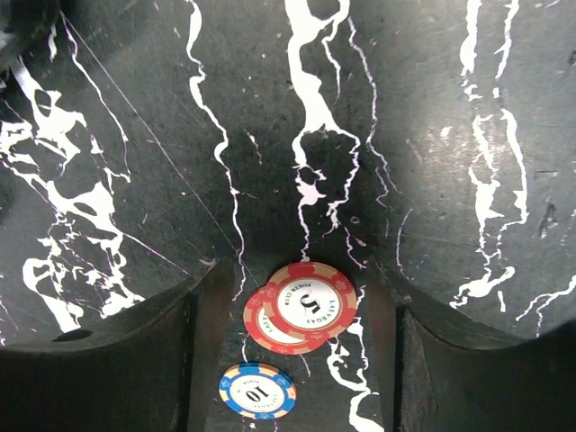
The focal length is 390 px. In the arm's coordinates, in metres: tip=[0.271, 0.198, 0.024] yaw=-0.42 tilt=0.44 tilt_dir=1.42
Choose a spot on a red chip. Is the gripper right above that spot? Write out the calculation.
Red chip: pixel (267, 335)
Spot straight below the gripper: (301, 250)
Gap right in the picture ≈ -0.016 m
Gap up in the picture ≈ -0.045 m
Picture right, in the arm's axes = (cos(yaw), sin(yaw)) = (cos(-0.42), sin(-0.42)) = (0.913, -0.408)
Picture up, in the arm's axes = (-sin(yaw), cos(yaw)) = (0.408, 0.913)
Move = gap right · picture right + gap up · picture up = -0.016 · (0.913, -0.408) + (-0.045) · (0.408, 0.913) = (-0.033, -0.035) m
Goal = tip + move = (0.271, 0.198) + (-0.033, -0.035) = (0.238, 0.163) m
Length of the move = √((-0.033)² + (-0.035)²) = 0.048 m
Lined up (within 0.02 m)? 0.048 ≥ 0.02, so no
